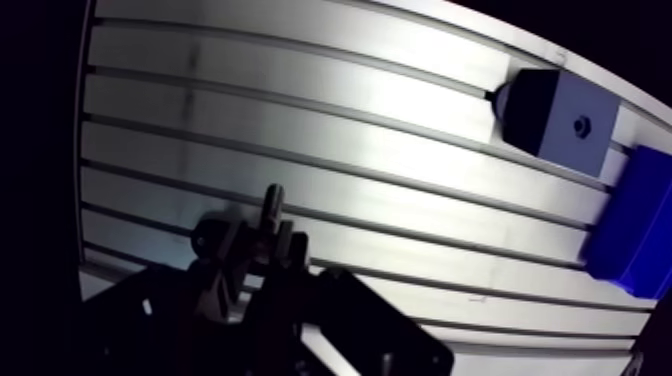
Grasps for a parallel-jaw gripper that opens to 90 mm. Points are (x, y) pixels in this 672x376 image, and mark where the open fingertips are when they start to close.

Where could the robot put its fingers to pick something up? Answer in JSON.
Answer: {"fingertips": [[541, 165], [566, 69]]}

